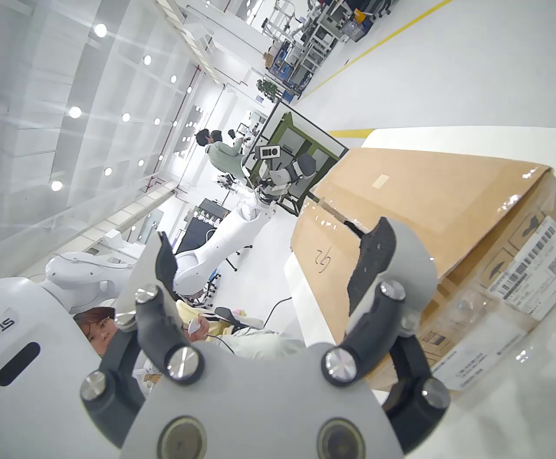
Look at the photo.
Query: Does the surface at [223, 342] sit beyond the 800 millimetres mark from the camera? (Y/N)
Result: Y
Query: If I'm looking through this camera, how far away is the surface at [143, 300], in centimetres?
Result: 7.3 centimetres or so.
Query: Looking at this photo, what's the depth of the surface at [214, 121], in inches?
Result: The camera is 251.4 inches from the surface at [214, 121].
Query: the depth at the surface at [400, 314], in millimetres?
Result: The camera is 67 millimetres from the surface at [400, 314].
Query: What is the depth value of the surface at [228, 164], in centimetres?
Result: About 276.8 centimetres.
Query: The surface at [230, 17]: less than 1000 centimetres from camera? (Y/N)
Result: Y
